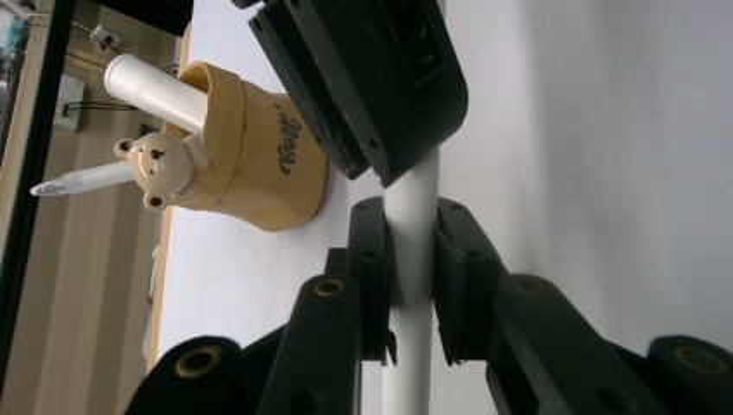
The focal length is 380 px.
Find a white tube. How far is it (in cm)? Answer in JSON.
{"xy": [158, 89], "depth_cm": 19.4}
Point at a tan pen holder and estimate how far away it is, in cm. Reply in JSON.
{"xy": [261, 165], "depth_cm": 19.4}
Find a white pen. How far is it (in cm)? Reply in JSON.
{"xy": [412, 215], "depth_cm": 8.6}
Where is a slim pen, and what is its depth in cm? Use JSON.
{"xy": [82, 182], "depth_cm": 19.6}
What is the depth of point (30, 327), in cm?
110.0
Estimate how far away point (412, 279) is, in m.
0.091
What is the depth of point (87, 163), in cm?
129.0
